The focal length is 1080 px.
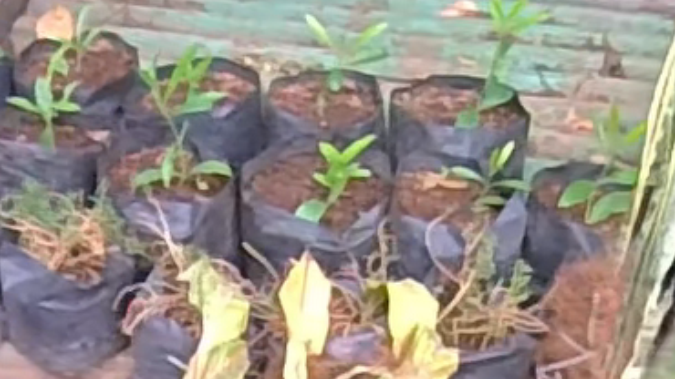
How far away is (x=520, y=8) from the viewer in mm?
1753

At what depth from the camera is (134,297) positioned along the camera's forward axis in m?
1.00

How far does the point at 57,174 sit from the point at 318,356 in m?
0.36

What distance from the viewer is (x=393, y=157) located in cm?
116.3

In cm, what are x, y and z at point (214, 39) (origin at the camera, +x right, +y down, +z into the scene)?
(-18.5, -22.7, 161.3)

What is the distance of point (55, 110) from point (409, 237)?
398 mm

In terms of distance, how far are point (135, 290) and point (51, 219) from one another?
0.400 feet

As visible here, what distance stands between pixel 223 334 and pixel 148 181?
227mm

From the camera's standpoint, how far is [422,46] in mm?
1625

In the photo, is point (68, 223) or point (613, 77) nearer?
point (68, 223)

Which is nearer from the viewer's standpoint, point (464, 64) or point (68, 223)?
point (68, 223)

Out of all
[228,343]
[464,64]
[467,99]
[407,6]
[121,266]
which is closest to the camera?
[228,343]

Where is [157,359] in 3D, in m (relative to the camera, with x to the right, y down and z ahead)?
(-0.159, 0.151, 0.953)

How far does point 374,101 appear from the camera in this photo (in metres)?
1.24

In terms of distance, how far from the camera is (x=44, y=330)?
3.333 feet

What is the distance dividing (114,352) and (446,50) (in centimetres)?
79.3

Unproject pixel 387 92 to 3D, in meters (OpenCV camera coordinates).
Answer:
(0.057, -0.111, 1.234)

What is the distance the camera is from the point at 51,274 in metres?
1.01

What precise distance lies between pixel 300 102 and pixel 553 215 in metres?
0.33

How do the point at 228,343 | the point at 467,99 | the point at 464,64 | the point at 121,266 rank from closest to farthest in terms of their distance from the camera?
the point at 228,343, the point at 121,266, the point at 467,99, the point at 464,64

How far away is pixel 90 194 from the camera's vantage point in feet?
3.55

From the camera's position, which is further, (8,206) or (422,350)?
(8,206)

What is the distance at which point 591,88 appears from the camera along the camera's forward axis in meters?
1.55
